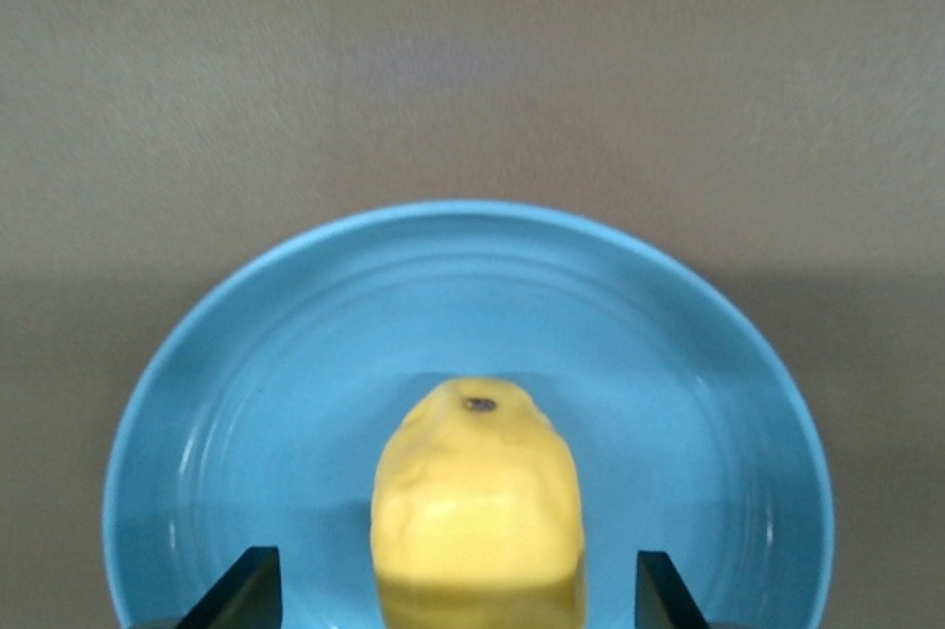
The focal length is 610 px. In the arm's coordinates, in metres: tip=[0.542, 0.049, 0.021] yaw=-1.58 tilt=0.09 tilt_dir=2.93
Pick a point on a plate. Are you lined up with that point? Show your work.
Plate: at (266, 411)
Where the gripper would land: (464, 564)
Gap right in the picture ~ -0.056 m
Gap up in the picture ~ 0.038 m
Picture right, in the arm's axes = (cos(yaw), sin(yaw)) = (cos(-1.58), sin(-1.58)) = (-0.009, -1.000)
Picture up, in the arm's axes = (-sin(yaw), cos(yaw)) = (1.000, -0.009)
Move = gap right * picture right + gap up * picture up = -0.056 * (-0.009, -1.000) + 0.038 * (1.000, -0.009) = (0.039, 0.056) m
Goal = tip + move = (0.542, 0.049) + (0.039, 0.056) = (0.581, 0.105) m
Length of the move = sqrt(0.039**2 + 0.056**2) = 0.068 m
Lined up (within 0.02 m)? 0.068 >= 0.02, so no
